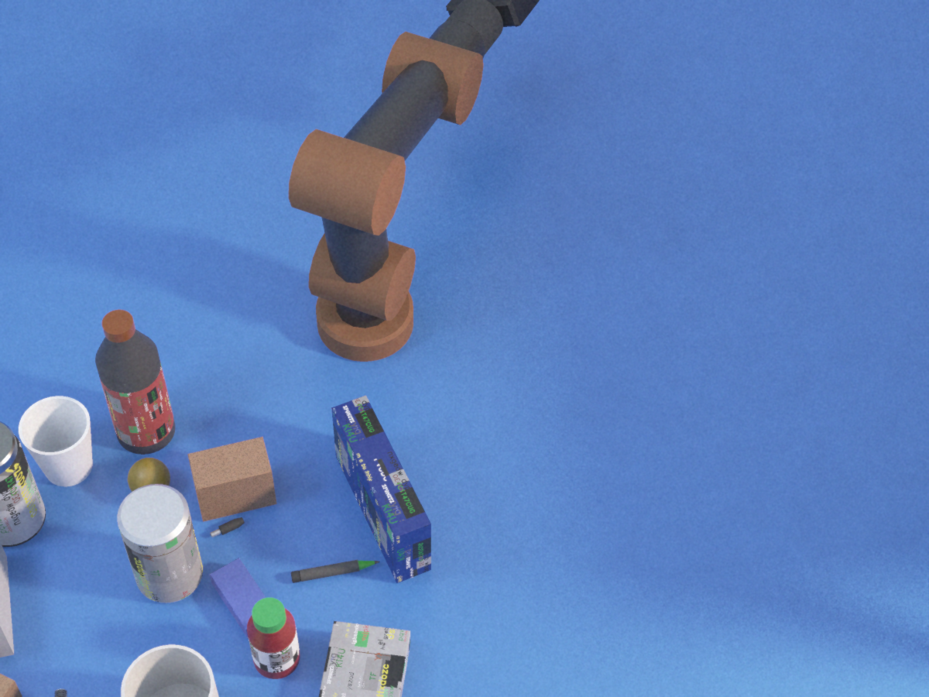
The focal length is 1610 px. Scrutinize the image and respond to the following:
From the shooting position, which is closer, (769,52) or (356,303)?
(356,303)

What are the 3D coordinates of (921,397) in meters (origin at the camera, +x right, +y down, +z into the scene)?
(0.492, 0.053, 1.727)

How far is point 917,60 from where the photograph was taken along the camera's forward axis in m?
2.033

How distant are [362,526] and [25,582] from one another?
0.335 meters

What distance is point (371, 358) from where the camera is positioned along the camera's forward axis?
1.735 metres

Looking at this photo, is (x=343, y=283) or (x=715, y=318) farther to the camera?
(x=715, y=318)

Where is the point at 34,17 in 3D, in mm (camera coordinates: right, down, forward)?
(-550, -423, 2053)

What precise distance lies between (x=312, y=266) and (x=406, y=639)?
40.4cm

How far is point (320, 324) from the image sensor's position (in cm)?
173.3

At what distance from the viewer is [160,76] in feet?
6.544

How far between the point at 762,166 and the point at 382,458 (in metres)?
0.653

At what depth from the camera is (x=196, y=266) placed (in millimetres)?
1818

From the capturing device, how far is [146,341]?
1571 millimetres

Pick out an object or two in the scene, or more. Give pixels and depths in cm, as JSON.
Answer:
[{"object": "plug", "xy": [227, 527], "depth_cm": 160.9}, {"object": "marker", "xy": [330, 570], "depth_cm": 158.0}]

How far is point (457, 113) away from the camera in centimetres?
174.7

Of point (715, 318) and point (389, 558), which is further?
point (715, 318)

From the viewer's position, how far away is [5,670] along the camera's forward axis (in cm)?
152.4
